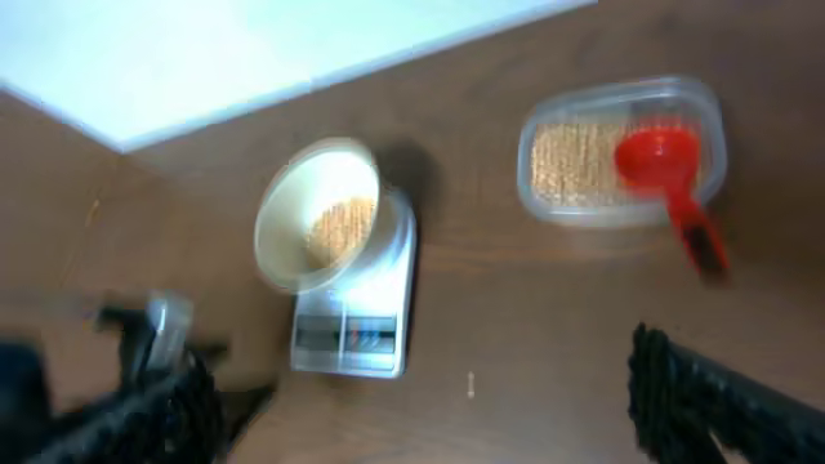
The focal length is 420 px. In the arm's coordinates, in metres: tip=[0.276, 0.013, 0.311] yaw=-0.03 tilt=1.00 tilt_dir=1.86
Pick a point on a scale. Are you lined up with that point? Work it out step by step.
Scale: at (351, 320)
Going straight down, the gripper lands at: (577, 438)
Error right in the image ≈ -0.219 m
Error up in the image ≈ 0.122 m
Image right, in the arm's axes = (cos(yaw), sin(yaw)) = (cos(-0.03), sin(-0.03)) = (1.000, -0.030)
Image up, in the arm's axes = (-sin(yaw), cos(yaw)) = (0.030, 1.000)
Move = error right * image right + error up * image up = -0.219 * (1.000, -0.030) + 0.122 * (0.030, 1.000) = (-0.215, 0.129) m
Goal = tip + move = (0.276, 0.013) + (-0.215, 0.129) = (0.061, 0.142) m
Length of the move = sqrt((-0.215)^2 + 0.129^2) = 0.251 m
Lined up (within 0.02 m)? 0.251 >= 0.02, so no
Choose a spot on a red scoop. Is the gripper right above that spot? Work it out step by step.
Red scoop: at (658, 152)
Going straight down, the gripper lands at: (577, 438)
Error right in the image ≈ 0.113 m
Error up in the image ≈ 0.215 m
Image right, in the arm's axes = (cos(yaw), sin(yaw)) = (cos(-0.03), sin(-0.03)) = (1.000, -0.030)
Image up, in the arm's axes = (-sin(yaw), cos(yaw)) = (0.030, 1.000)
Move = error right * image right + error up * image up = 0.113 * (1.000, -0.030) + 0.215 * (0.030, 1.000) = (0.119, 0.212) m
Goal = tip + move = (0.276, 0.013) + (0.119, 0.212) = (0.395, 0.225) m
Length of the move = sqrt(0.119^2 + 0.212^2) = 0.243 m
Lined up (within 0.02 m)? 0.243 >= 0.02, so no
